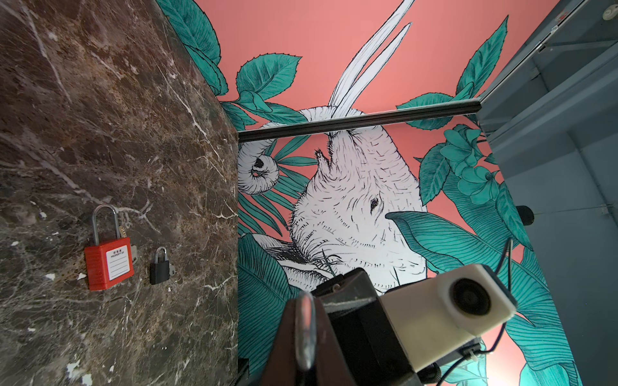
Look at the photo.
- Find the depth of pixel (x=344, y=289).
Options: 22.1 cm | 14.3 cm
- 14.3 cm
- Find the real distance, not the image one, between pixel (x=360, y=124) and pixel (x=264, y=311).
Options: 50.9 cm | 73.0 cm
- 73.0 cm
- For pixel (x=264, y=311) and pixel (x=209, y=344), how much farther from the camera is the first?
Options: 9.3 cm | 15.1 cm | 24.3 cm | 39.1 cm
- 24.3 cm
- What's the depth to pixel (x=356, y=187)?
Options: 80.8 cm | 171.6 cm
- 80.8 cm
- Next: depth of pixel (x=360, y=124) minus depth of pixel (x=130, y=243).
Options: 38.8 cm | 57.8 cm | 128.0 cm | 86.0 cm
- 57.8 cm
